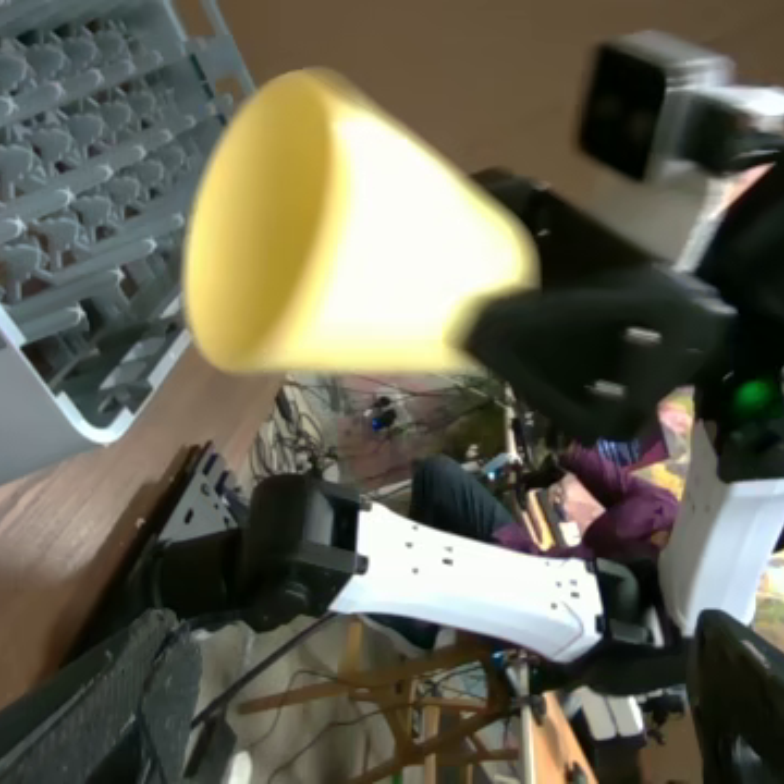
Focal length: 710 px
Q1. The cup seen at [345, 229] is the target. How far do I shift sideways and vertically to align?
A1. The end effector points straight at the cup seen at [345, 229] after shifting 2.2 centimeters left and 3.5 centimeters up.

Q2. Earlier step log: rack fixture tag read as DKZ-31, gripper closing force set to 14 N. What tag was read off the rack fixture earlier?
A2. The rack fixture tag was read as DKZ-31.

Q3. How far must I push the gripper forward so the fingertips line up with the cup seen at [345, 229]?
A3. To be level with the cup seen at [345, 229], the gripper must still advance 9.0 centimeters.

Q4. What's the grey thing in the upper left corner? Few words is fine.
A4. A grey plastic rack with rows of prongs

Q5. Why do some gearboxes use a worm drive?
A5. A worm drive gives a large speed reduction in a compact space and often resists being driven backwards.

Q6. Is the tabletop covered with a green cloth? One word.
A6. No

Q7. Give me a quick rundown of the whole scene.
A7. A black gripper is holding a pale yellow, tapered object with an open end above a wooden table, next to a grey plastic rack. A white and black robot arm crosses the lower part of the view. Behind it, a person in a purple top and dark trousers is sitting in a cluttered room with loose cables on the floor.

